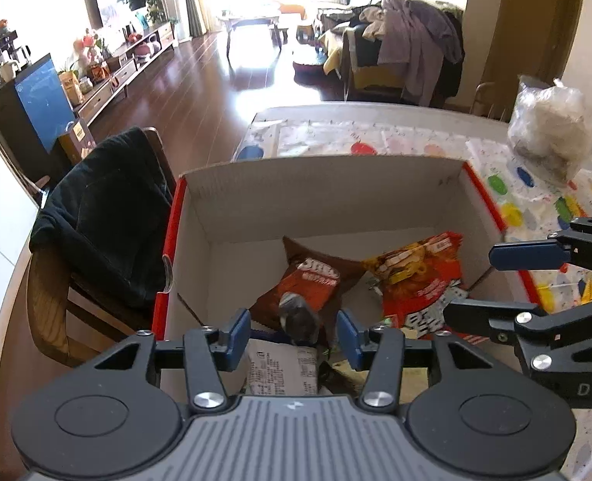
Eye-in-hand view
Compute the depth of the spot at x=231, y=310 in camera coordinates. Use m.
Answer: 0.275
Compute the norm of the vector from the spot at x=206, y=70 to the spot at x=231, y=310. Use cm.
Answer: 306.2
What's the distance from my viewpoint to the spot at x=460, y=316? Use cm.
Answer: 12.9
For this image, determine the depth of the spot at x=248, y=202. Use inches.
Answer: 10.9
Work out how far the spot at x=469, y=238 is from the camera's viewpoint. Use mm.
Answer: 254
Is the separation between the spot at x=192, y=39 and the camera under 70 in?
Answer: no
